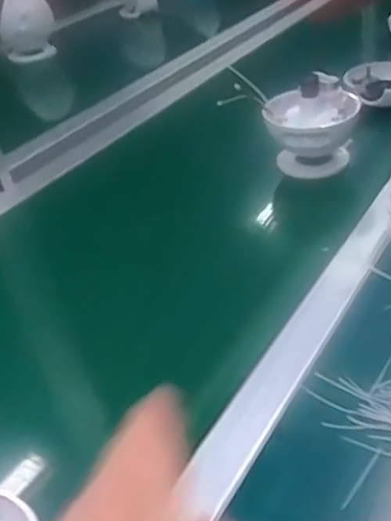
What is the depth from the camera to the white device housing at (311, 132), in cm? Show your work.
Edge pixels: (313, 71), (312, 179)
Real size parallel to the image plane ≈ 13.5 cm
Size in pixels = sqrt((313 - 312)^2 + (179 - 71)^2) = 108 px
Focal length ≈ 600 px
Depth = focal length * real size / size in pixels = 600 * 13.5 / 108 = 75.0 cm
